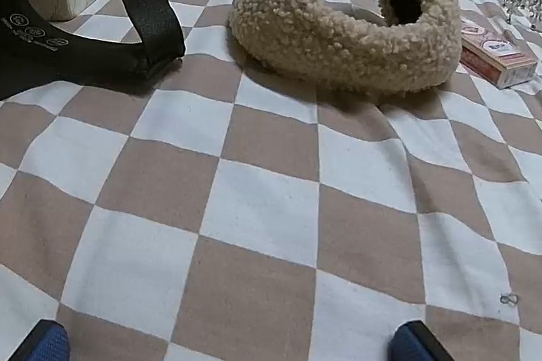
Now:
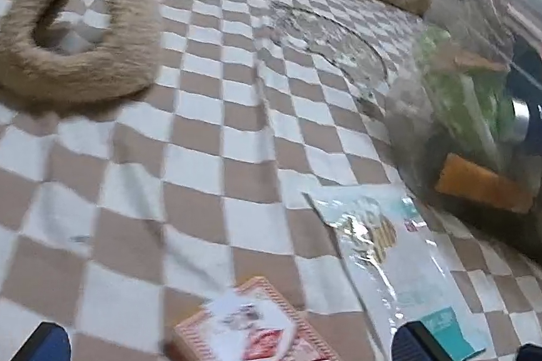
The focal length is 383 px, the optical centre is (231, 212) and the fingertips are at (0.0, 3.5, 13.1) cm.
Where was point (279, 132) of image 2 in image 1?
out of view
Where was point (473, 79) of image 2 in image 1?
out of view
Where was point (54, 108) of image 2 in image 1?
[369, 99]
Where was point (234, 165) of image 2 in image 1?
out of view
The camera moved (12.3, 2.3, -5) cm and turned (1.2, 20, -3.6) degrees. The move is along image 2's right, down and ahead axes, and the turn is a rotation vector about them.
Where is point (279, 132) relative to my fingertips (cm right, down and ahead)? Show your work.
Match in image 1: out of view, so can't triangulate
Depth by eye ≈ 29.0 cm
Right of the camera ≈ 3.8 cm
Down from the camera ≈ -6.2 cm
From the fingertips = (right, down, depth) − fingertips = (3.8, -6.2, 29.0) − (0.0, 3.5, 13.1) = (3.8, -9.7, 15.9) cm
Between the fingers? no
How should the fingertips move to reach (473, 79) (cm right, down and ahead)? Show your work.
Match in image 1: out of view, so can't triangulate
Depth by eye ≈ 23.8 cm
Right of the camera ≈ 18.6 cm
Down from the camera ≈ -10.2 cm
From the fingertips = (right, down, depth) − fingertips = (18.6, -10.2, 23.8) − (0.0, 3.5, 13.1) = (18.6, -13.7, 10.7) cm
Between the fingers? no
